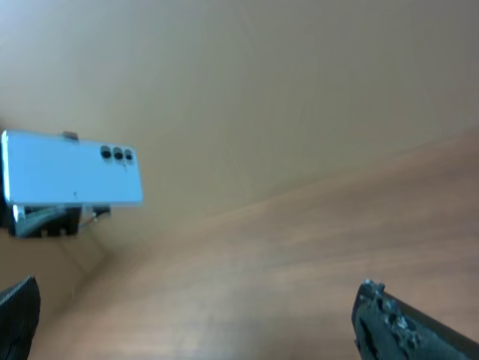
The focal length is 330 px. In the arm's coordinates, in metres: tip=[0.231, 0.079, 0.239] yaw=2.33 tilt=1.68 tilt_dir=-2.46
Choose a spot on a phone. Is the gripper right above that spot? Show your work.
Phone: pixel (63, 170)
Spot straight below the gripper: below the image
Offset right in the image ≈ -0.122 m
Offset up in the image ≈ 0.223 m
Image right, in the arm's axes = (cos(yaw), sin(yaw)) = (cos(2.33), sin(2.33)) = (-0.688, 0.725)
Image up, in the arm's axes = (-sin(yaw), cos(yaw)) = (-0.725, -0.688)
Move = offset right × image right + offset up × image up = -0.122 × (-0.688, 0.725) + 0.223 × (-0.725, -0.688) = (-0.078, -0.242) m
Goal = tip + move = (0.231, 0.079) + (-0.078, -0.242) = (0.153, -0.163) m
Length of the move = √((-0.078)² + (-0.242)²) = 0.254 m
Lined up (within 0.02 m)? 0.254 ≥ 0.02, so no
